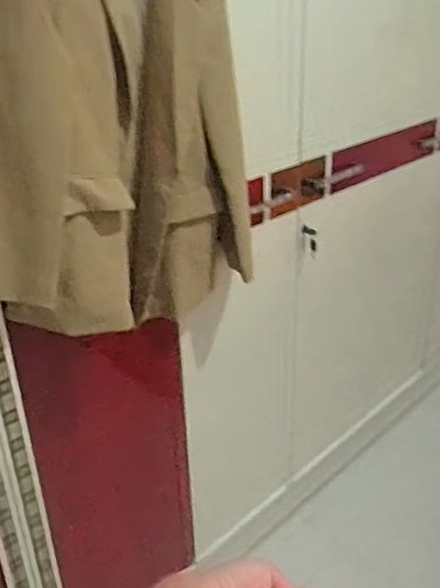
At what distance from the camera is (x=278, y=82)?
1284 millimetres

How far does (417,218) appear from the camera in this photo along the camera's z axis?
78.60 inches

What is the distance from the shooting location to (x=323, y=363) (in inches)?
89.21

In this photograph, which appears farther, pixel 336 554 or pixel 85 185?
pixel 336 554

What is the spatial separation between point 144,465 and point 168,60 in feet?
2.965

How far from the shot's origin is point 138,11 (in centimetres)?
93.4

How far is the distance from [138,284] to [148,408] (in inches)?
14.85

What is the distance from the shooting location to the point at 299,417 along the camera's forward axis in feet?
7.229

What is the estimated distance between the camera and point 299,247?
1435 millimetres

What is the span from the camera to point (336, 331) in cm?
224.7

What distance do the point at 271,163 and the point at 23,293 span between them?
0.717m

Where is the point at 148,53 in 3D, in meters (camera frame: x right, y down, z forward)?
(-0.120, -0.400, 0.960)

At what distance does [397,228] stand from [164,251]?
48.15 inches

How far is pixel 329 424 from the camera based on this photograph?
238.1cm

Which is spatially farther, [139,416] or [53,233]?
[139,416]

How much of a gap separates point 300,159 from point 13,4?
755mm

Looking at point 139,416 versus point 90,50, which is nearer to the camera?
point 90,50

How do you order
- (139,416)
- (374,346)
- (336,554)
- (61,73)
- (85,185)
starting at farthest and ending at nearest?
(374,346)
(336,554)
(139,416)
(85,185)
(61,73)

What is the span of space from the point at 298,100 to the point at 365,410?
4.889 ft

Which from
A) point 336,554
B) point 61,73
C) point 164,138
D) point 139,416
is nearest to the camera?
point 61,73

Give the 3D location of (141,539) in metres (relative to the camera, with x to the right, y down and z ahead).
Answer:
(-0.183, 0.570, 1.432)

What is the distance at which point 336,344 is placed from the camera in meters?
2.275

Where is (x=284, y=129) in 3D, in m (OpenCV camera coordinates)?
(0.147, -0.378, 1.333)
